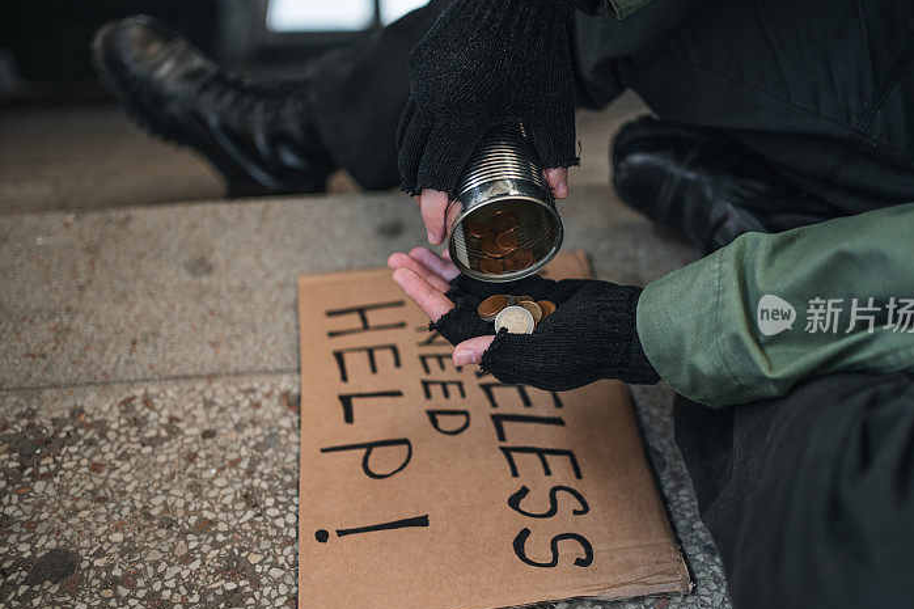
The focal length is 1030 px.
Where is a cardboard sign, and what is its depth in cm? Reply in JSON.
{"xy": [458, 473], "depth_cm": 79.4}
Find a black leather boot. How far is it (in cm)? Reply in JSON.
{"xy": [212, 110], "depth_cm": 104.5}
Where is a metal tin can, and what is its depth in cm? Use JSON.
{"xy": [503, 210], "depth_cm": 71.6}
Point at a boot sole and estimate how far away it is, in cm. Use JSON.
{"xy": [185, 140], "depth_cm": 109.0}
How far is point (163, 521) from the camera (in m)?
0.760
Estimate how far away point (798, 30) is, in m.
0.805
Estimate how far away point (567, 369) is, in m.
0.699
